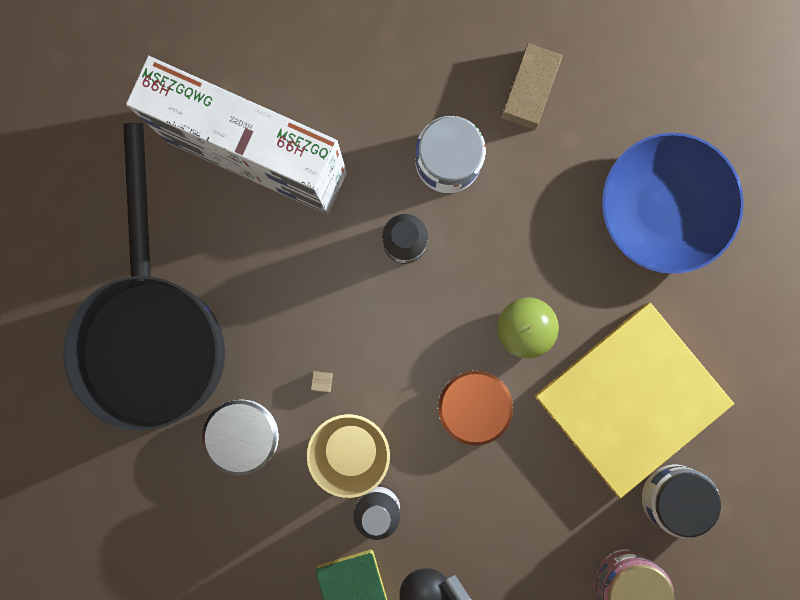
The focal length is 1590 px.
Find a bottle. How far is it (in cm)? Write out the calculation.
Position in the image: (377, 513)
Endpoints: (354, 512), (399, 512)
Apparent span = 399 - 354 = 45 px
Physical span ~ 4.8 cm
Depth = focal length * physical span / apparent span = 1590 * 4.8 / 45 = 169.6 cm
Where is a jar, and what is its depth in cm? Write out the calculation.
Position in the image: (449, 154)
Endpoints: (417, 143), (481, 165)
Apparent span = sqrt((481 - 417)**2 + (165 - 143)**2) = 68 px
Physical span ~ 7.3 cm
Depth = focal length * physical span / apparent span = 1590 * 7.3 / 68 = 170.7 cm
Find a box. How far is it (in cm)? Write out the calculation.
Position in the image: (531, 86)
Endpoints: (518, 123), (544, 49)
Apparent span = sqrt((544 - 518)**2 + (123 - 49)**2) = 78 px
Physical span ~ 8.8 cm
Depth = focal length * physical span / apparent span = 1590 * 8.8 / 78 = 179.4 cm
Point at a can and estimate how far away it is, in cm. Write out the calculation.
Position in the image: (475, 407)
Endpoints: (475, 370), (475, 445)
Apparent span = 445 - 370 = 75 px
Physical span ~ 8.5 cm
Depth = focal length * physical span / apparent span = 1590 * 8.5 / 75 = 180.2 cm
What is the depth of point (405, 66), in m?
1.847
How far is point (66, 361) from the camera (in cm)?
174.2
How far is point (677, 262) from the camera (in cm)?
181.3
